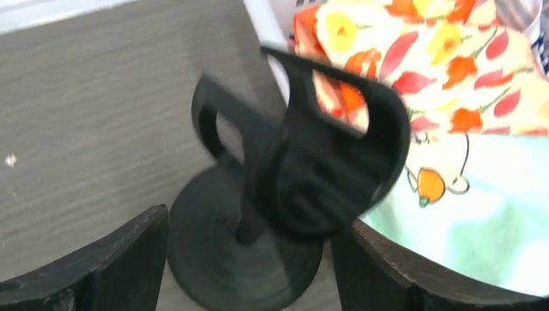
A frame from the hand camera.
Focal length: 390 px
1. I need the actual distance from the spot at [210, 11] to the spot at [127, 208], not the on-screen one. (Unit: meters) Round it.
Approx. 0.18 metres
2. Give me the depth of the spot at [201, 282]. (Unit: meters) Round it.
Approx. 0.25 metres
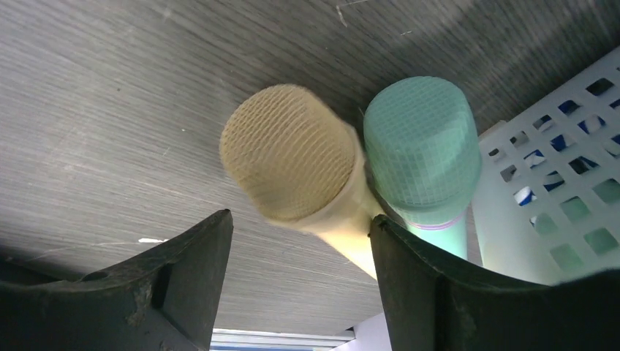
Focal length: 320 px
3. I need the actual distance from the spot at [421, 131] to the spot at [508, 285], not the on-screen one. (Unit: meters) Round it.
Approx. 0.06 metres
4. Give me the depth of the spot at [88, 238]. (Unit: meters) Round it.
Approx. 0.18 metres
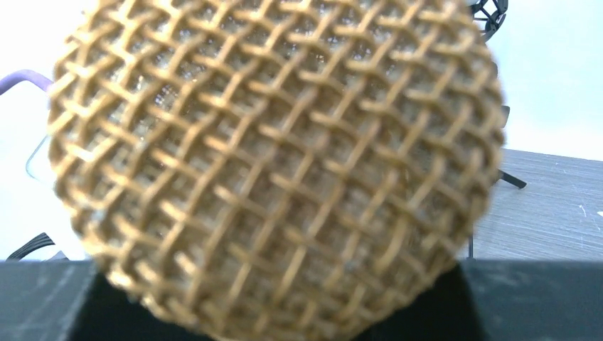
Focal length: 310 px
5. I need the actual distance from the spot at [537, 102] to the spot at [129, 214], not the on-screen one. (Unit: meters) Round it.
Approx. 0.58 metres
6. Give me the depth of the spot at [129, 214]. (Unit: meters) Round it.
Approx. 0.02 metres
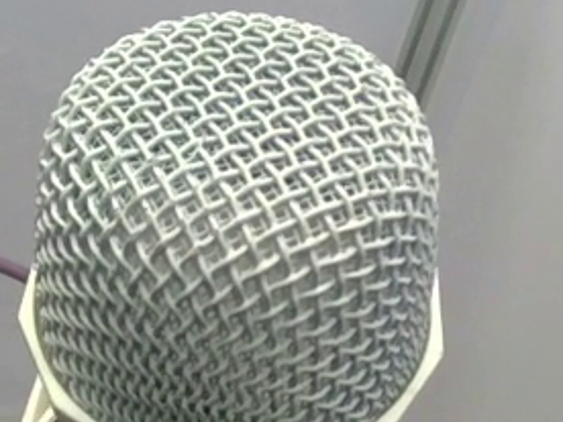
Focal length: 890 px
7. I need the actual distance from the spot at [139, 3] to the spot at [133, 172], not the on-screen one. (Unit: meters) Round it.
Approx. 0.64 metres
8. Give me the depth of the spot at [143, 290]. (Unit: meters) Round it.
Approx. 0.09 metres
